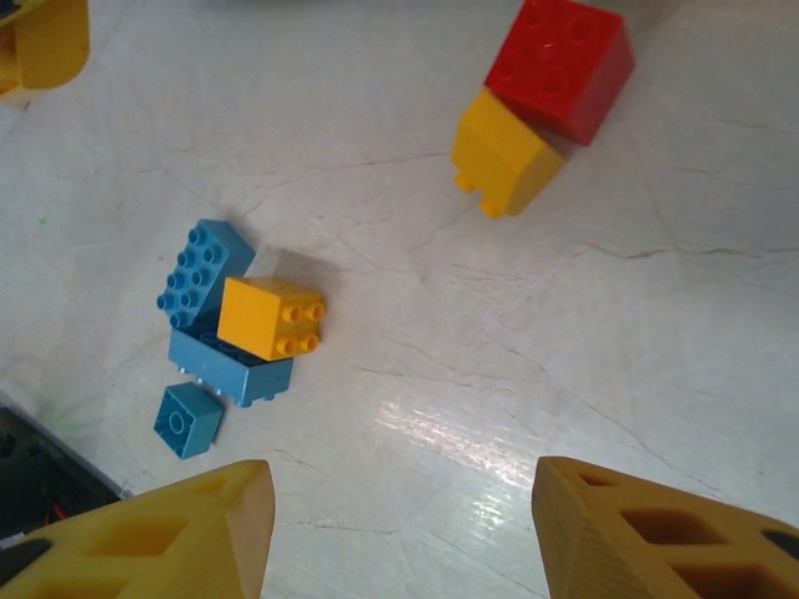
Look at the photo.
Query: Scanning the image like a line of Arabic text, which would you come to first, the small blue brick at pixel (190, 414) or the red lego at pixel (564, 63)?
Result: the red lego
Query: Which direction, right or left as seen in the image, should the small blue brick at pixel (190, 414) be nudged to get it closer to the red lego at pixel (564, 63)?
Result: right
